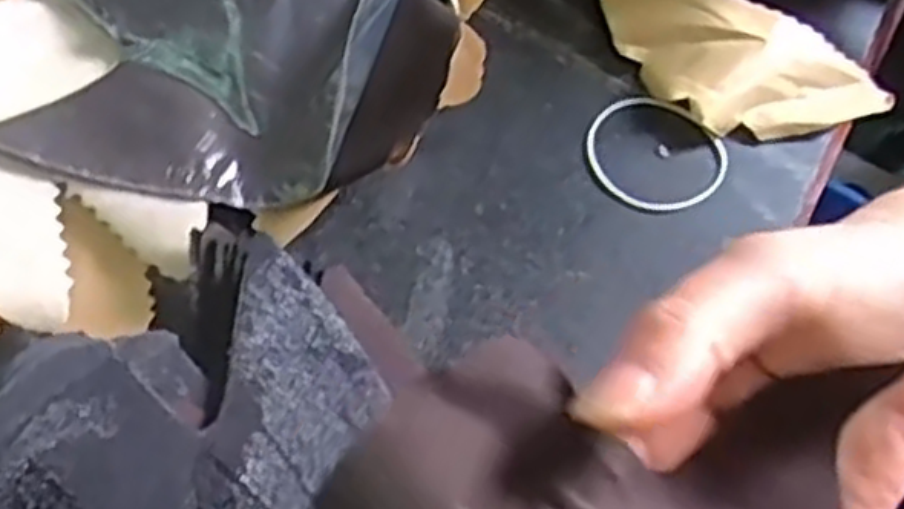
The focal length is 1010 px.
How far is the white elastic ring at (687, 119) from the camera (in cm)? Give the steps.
Opposite edges: (583, 156), (729, 156)
Physical size: about 5.9 cm
Apparent size = 729 - 583 = 146 px
Depth = focal length * physical size / apparent size = 1010 * 5.9 / 146 = 40.8 cm
